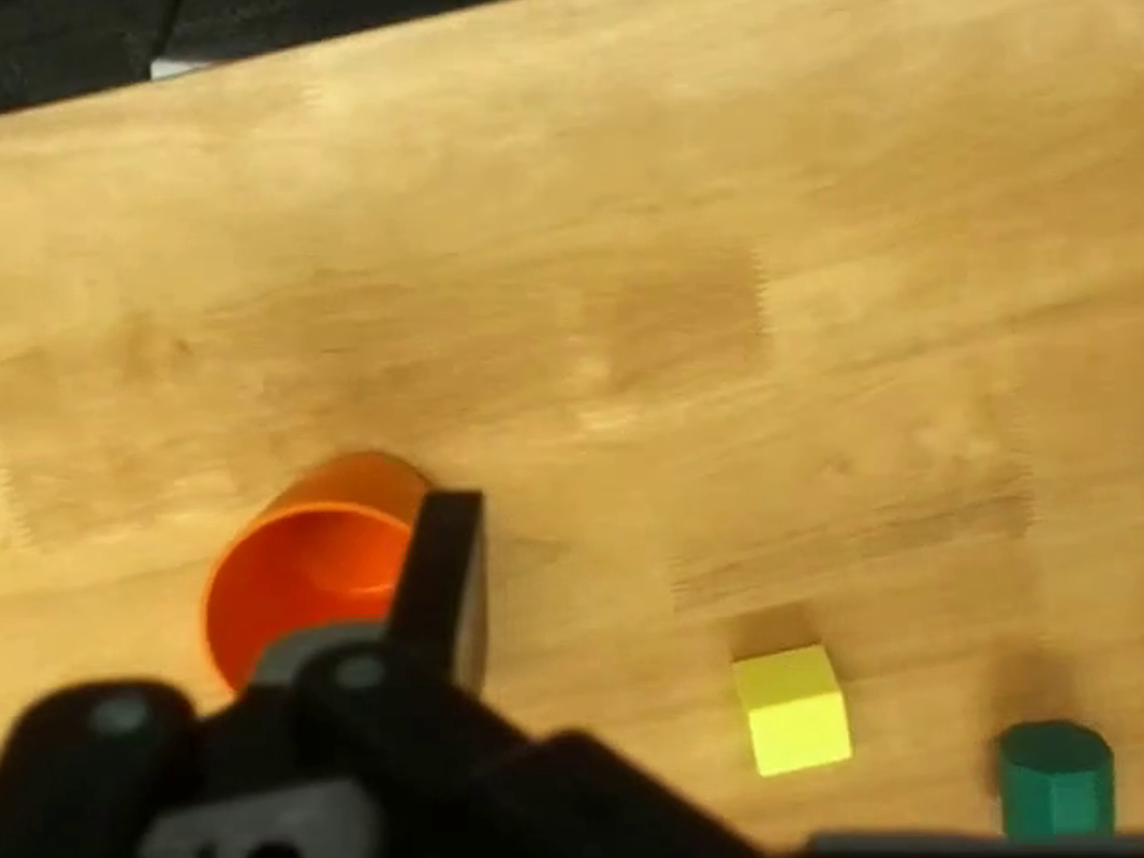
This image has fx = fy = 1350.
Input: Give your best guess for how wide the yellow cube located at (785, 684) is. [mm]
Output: 34 mm
